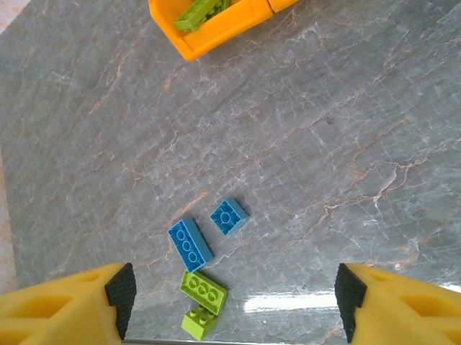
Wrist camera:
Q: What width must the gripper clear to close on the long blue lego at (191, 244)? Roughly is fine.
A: 4 centimetres
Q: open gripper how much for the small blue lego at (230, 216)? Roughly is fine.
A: 4 centimetres
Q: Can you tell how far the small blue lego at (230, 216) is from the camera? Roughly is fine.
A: 33 centimetres
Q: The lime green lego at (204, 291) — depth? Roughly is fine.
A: 37 centimetres
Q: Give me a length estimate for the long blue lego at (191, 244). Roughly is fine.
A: 6 centimetres
